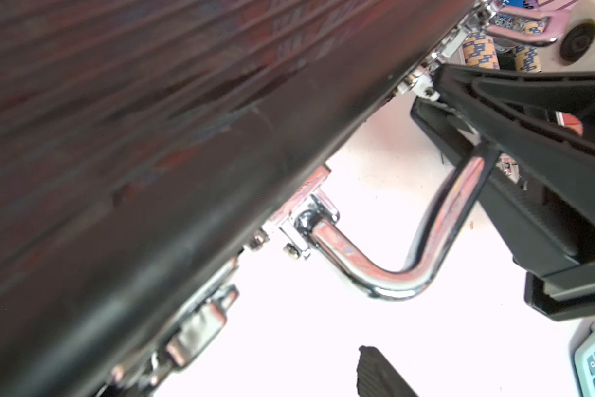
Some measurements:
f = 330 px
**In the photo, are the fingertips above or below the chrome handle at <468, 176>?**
In the photo, the fingertips are below the chrome handle at <468, 176>.

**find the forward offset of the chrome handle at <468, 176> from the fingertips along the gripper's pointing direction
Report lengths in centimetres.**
3.7cm more.

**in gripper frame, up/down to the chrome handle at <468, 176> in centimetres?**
4.1cm up in the tool frame.

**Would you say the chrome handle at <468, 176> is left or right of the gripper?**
Right, judging by the image.

